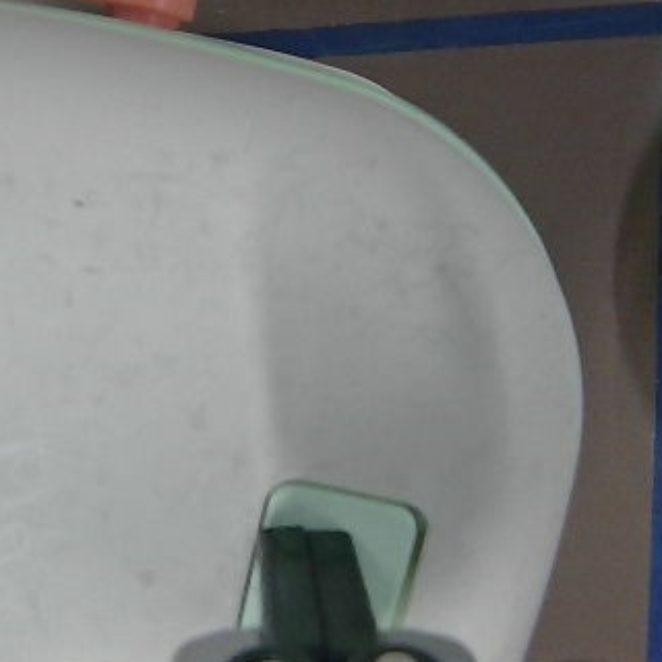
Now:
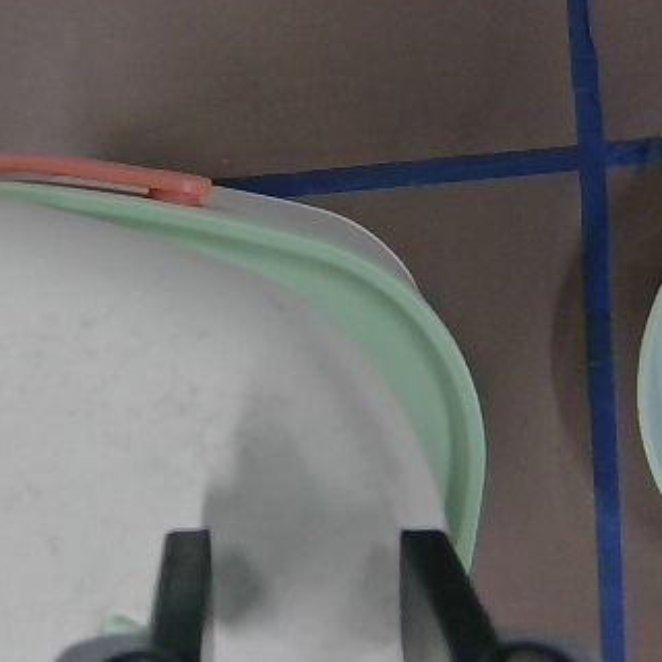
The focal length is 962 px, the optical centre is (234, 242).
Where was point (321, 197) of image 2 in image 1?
[341, 59]
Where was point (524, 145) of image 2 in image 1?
[599, 0]
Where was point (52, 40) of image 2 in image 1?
out of view
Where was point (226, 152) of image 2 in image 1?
out of view
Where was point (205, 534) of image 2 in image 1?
moved
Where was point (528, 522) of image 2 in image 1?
hidden
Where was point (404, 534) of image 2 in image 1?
on the gripper
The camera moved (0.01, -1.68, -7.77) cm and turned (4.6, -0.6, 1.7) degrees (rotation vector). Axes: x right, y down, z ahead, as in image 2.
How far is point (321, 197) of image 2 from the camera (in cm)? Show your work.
Same point in image 1: (341, 59)
Lens distortion: small
With the camera's turn undone = (341, 59) rotated by (-4.6, 0.6, -1.7) degrees = (346, 135)
Parallax in y = 135 − 197 = -62 px
Pixels from centre = 135 − 242 = -107 px
Depth = (focal length × move down − pixels from centre × move ahead) ÷ parallax = (962 × (-1.68) − (-107) × (-7.77)) ÷ (-62) = (-1616.16 − 831.39) ÷ (-62) = -2447.55 ÷ (-62) = 39.5 cm
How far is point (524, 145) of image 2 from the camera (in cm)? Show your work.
Same point in image 1: (599, 0)
Lens distortion: small
With the camera's turn undone = (599, 0) rotated by (-4.6, 0.6, -1.7) degrees = (598, 69)
Parallax in y = 69 − 145 = -76 px
Pixels from centre = 69 − 242 = -173 px
Depth = (focal length × move down − pixels from centre × move ahead) ÷ parallax = (962 × (-1.68) − (-173) × (-7.77)) ÷ (-76) = (-1616.16 − 1344.21) ÷ (-76) = -2960.37 ÷ (-76) = 39.0 cm
